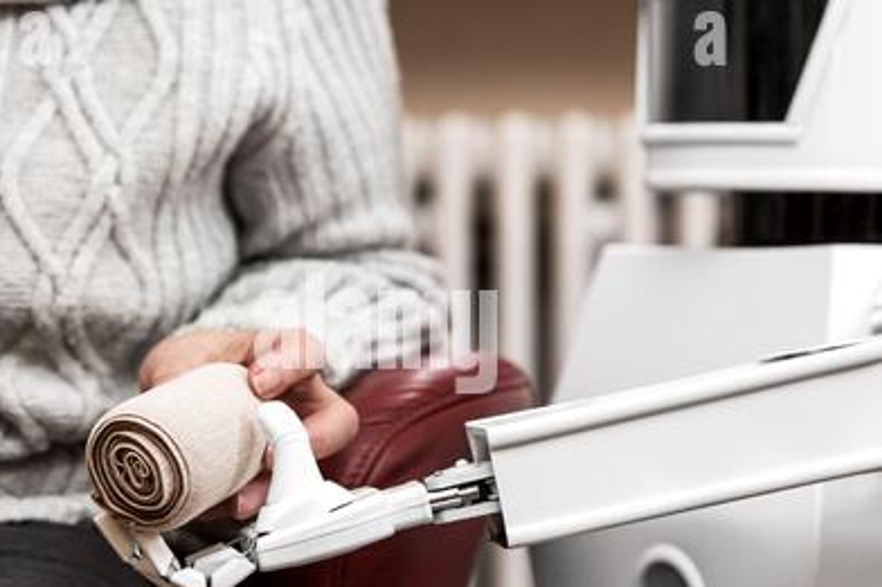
Going by depth from the camera, is the spot at (876, 113) the nearer one relative to the beige bandage roll at (178, 448)? Write 1 for yes and 0 for no. -> 0
The spot at (244, 419) or the spot at (673, 574), which one's closer? -> That would be the spot at (244, 419).
Estimate the distance between the camera and the spot at (820, 558). No need to be exact. -> Roughly 1.3 metres from the viewpoint.
Let me check the distance from the spot at (673, 574) to the spot at (244, 419). No need to be exact. -> Estimated: 0.4 metres.
Please give distance of the beige bandage roll at (178, 448) from the spot at (820, 558). No need to be exact. -> Looks like 0.4 metres.
